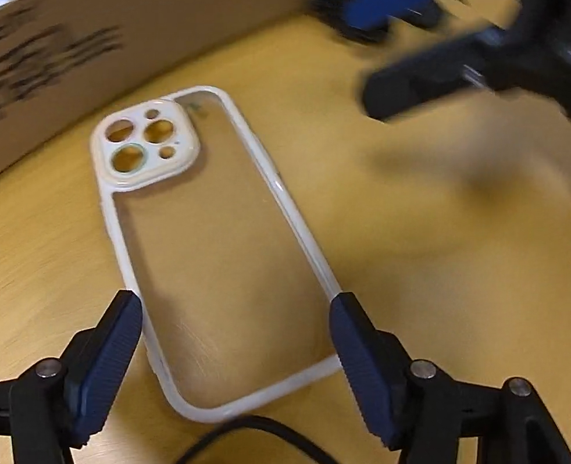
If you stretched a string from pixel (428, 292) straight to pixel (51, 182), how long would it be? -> 17.8 cm
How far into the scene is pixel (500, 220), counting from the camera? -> 16.1 cm
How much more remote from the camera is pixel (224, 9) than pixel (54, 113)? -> 2.9 cm
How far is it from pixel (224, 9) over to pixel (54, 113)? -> 11.0 cm
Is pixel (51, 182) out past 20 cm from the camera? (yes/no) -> no
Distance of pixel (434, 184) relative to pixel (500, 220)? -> 4.3 cm
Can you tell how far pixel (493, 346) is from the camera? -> 13.4 cm
